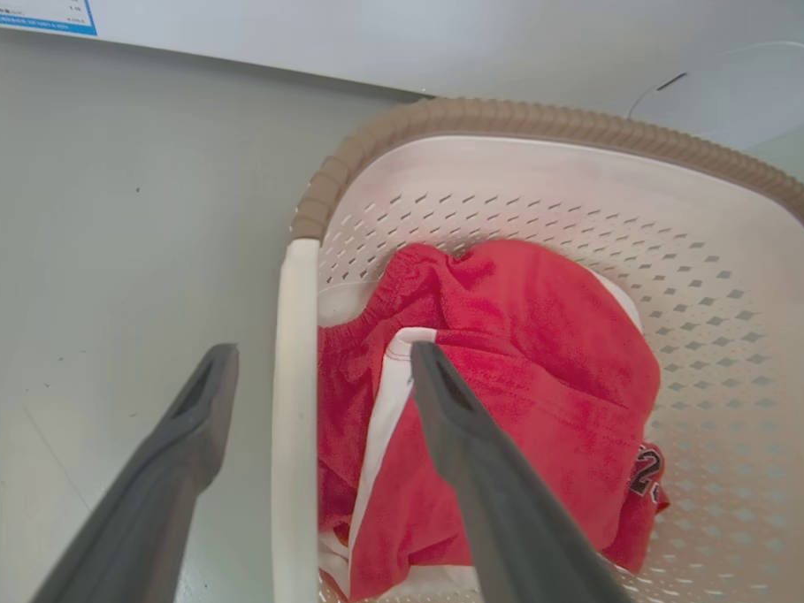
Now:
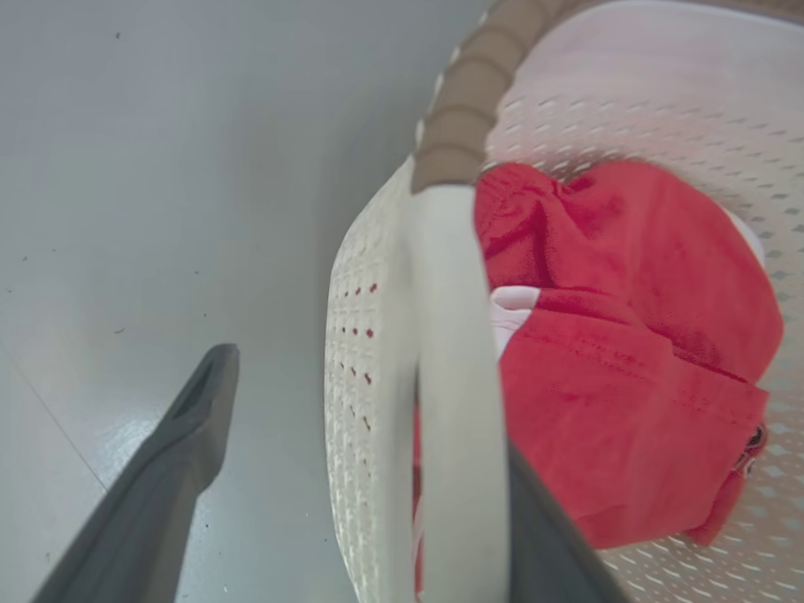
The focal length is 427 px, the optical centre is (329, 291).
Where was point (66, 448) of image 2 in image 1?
[62, 475]
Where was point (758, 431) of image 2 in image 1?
[655, 457]
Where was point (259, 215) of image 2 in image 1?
[231, 284]
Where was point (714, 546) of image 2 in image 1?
[640, 577]
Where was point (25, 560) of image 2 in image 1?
[15, 578]
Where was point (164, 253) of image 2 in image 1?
[155, 314]
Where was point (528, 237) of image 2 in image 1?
[429, 294]
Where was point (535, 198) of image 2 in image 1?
[429, 265]
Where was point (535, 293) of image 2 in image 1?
[433, 333]
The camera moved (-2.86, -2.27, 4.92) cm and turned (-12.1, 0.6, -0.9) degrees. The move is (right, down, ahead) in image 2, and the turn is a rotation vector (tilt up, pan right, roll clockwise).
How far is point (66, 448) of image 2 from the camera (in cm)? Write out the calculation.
Same point in image 1: (62, 475)
Lens distortion: small
With the camera's turn undone = (62, 475) rotated by (12.1, -0.6, 0.9) degrees = (71, 373)
Shift in y = 373 − 448 = -75 px
Pixels from centre = 373 − 291 = 82 px
Depth = (focal length × move down − pixels from centre × move ahead) / shift = (427 × (-2.27) − 82 × 4.92) / (-75) = (-969.29 − 403.44) / (-75) = -1372.73 / (-75) = 18.3 cm
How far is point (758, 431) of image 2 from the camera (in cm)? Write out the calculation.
Same point in image 1: (655, 457)
Lens distortion: too large to triangulate
Depth by eye ≈ 19.0 cm
